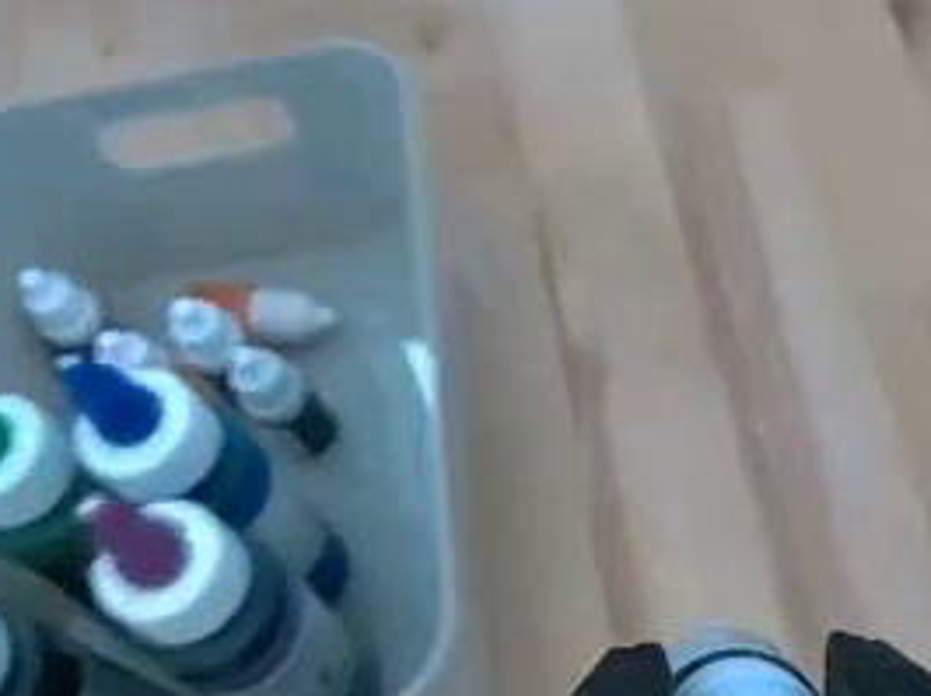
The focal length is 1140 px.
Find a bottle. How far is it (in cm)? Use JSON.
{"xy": [190, 585], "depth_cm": 23.3}
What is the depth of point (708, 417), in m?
0.35
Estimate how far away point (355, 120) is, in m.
0.33
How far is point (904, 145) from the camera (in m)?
0.39
